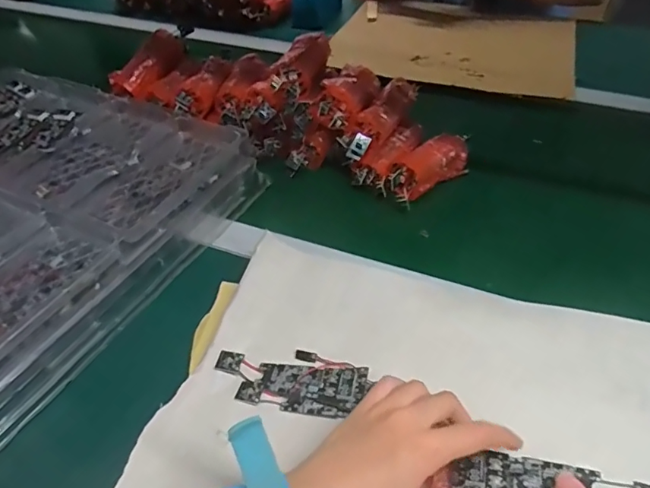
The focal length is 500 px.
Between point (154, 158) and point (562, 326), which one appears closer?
point (562, 326)

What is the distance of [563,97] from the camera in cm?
70.6

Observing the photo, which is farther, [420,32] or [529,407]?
[420,32]

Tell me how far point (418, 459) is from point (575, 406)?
5.76 inches

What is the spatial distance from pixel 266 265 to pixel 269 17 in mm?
661

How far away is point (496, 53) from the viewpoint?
2.696 feet

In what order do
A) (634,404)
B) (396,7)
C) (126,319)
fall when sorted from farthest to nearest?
(396,7)
(126,319)
(634,404)

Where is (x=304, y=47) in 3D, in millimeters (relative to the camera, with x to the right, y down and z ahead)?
(-23, -227, 580)

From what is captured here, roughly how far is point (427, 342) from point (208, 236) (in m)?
0.239

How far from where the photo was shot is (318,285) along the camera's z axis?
1.409ft

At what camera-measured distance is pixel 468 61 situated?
0.800 m

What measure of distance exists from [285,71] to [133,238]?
255 millimetres

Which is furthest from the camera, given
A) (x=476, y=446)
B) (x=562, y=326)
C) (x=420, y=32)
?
(x=420, y=32)

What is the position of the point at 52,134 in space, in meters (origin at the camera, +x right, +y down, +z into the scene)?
(-0.311, -0.125, 0.575)

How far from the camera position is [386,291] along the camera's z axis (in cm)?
43.5

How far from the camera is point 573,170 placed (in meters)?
0.609

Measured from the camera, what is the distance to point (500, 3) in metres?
0.980

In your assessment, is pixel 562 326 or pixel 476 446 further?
pixel 562 326

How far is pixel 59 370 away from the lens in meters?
0.385

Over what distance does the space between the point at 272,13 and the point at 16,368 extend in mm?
775

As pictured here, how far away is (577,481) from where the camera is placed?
289mm

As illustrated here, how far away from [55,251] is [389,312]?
0.299 m

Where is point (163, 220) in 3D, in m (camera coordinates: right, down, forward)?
(-0.150, -0.022, 0.467)
